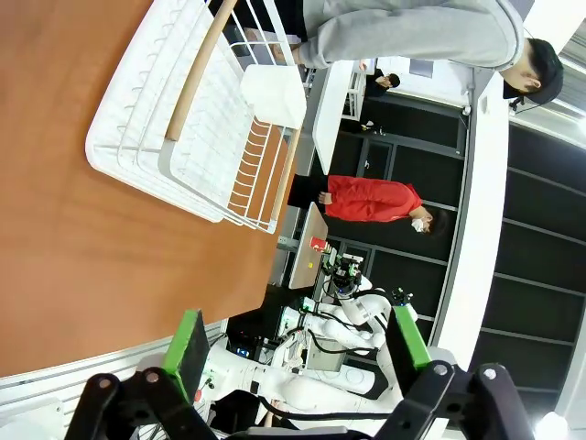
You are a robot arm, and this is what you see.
How far would I have to move to get from the rack at pixel (197, 120) to the table at pixel (64, 211) in a straight line? A rough figure will do. Reply in plain English.
Answer: As the crow flies, the rack at pixel (197, 120) to the table at pixel (64, 211) is 30cm.
What distance separates the table at pixel (64, 211) from the camera? A rough figure will do. Reply in plain English.
Answer: The depth at the table at pixel (64, 211) is 31cm.
Say the depth of the rack at pixel (197, 120). A rough figure will do. Reply in plain English.
Answer: The rack at pixel (197, 120) sits 55cm from the camera.
Next, the distance between point (502, 167) and point (159, 335). A rough figure will do. Reply in plain English.
Answer: Measured point to point, point (502, 167) and point (159, 335) are 381cm apart.
Distance from camera to point (502, 167) minus distance to point (67, 107): what is it? A rough figure will do. Reply in plain English.
Answer: Relative to the camera, point (502, 167) is deeper than point (67, 107) by 292cm.
